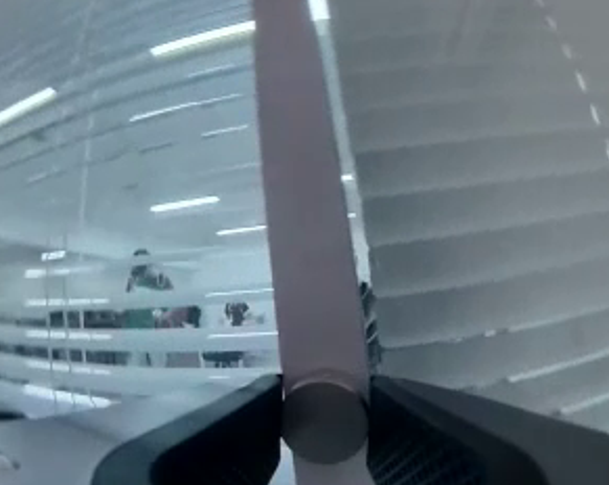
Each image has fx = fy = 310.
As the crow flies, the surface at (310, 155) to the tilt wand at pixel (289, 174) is 1.1 centimeters.
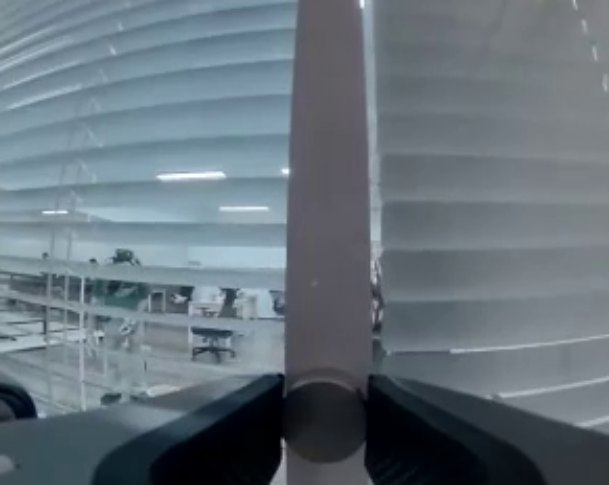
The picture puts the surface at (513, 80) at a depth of 14.6 centimeters.
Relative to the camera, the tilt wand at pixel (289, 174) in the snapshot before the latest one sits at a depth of 11.5 centimeters.
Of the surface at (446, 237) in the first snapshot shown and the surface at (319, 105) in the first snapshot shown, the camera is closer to the surface at (319, 105) in the first snapshot shown.
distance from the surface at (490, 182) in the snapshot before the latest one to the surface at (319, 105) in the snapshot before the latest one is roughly 10.9 centimeters
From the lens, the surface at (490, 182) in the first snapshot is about 15.6 centimeters away.
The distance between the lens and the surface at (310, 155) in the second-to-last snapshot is 11.4 centimeters.
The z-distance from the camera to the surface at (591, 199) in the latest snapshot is 13.3 centimeters.
